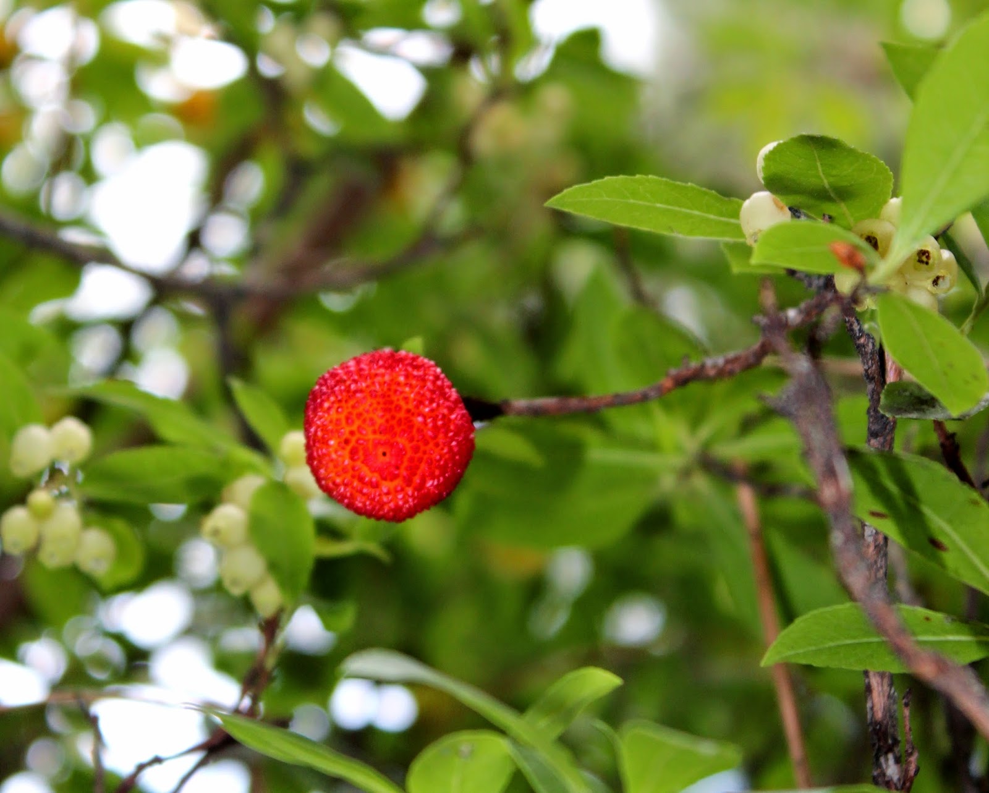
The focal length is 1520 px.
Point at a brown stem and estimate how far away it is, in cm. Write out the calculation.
Location: (876, 567)
Opposite edges: (853, 313), (888, 788)
Size in the image = √((888 − 853)² + (788 − 313)²) = 476 px
Actual size ≈ 5.5 cm
Distance from the camera = focal length × actual size ÷ size in the image = 1520 × 5.5 ÷ 476 = 17.6 cm
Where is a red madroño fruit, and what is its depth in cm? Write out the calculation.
Location: (387, 434)
Opposite edges: (326, 373), (446, 496)
Size in the image = √((446 − 326)² + (496 − 373)²) = 172 px
Actual size ≈ 2.2 cm
Distance from the camera = focal length × actual size ÷ size in the image = 1520 × 2.2 ÷ 172 = 19.4 cm
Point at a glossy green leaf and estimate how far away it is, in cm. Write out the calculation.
Location: (655, 206)
Opposite edges: (550, 199), (738, 217)
Size in the image = √((738 − 550)² + (217 − 199)²) = 189 px
Actual size ≈ 2.3 cm
Distance from the camera = focal length × actual size ÷ size in the image = 1520 × 2.3 ÷ 189 = 18.5 cm
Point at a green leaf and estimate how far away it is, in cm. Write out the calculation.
Location: (555, 484)
Opposite edges: (460, 486), (656, 484)
Size in the image = √((656 − 460)² + (486 − 484)²) = 196 px
Actual size ≈ 3.5 cm
Distance from the camera = focal length × actual size ÷ size in the image = 1520 × 3.5 ÷ 196 = 27.1 cm
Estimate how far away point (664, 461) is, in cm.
27.7
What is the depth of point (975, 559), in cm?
18.7
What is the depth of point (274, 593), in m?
0.224
